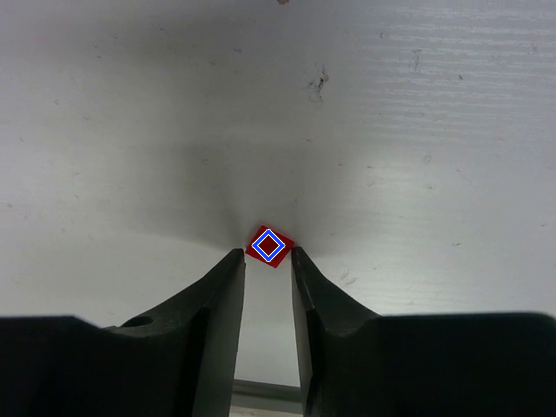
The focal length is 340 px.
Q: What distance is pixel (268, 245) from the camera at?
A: 149 mm
